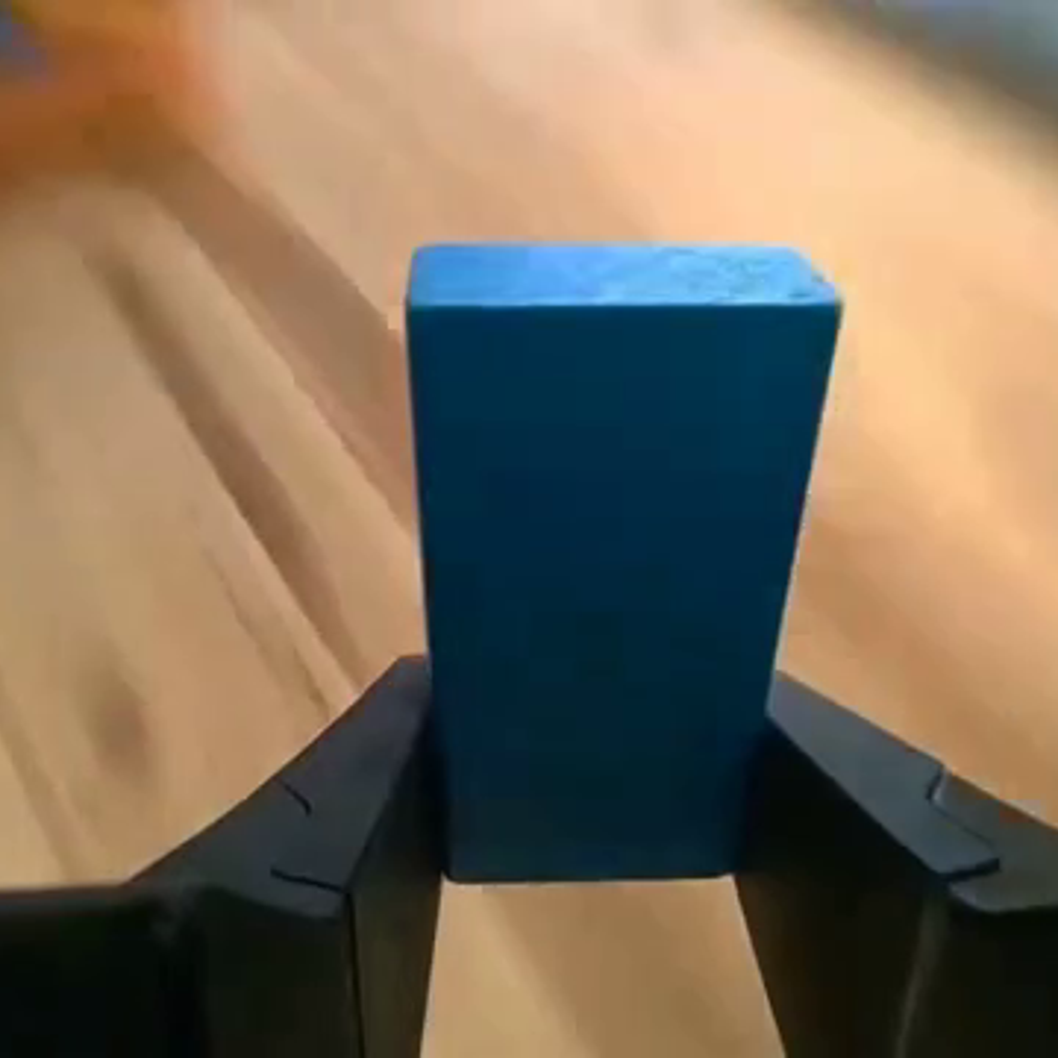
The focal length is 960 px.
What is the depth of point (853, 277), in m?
0.409
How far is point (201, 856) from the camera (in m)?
0.063
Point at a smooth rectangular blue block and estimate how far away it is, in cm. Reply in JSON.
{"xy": [615, 362], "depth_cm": 7.1}
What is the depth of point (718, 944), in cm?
25.2
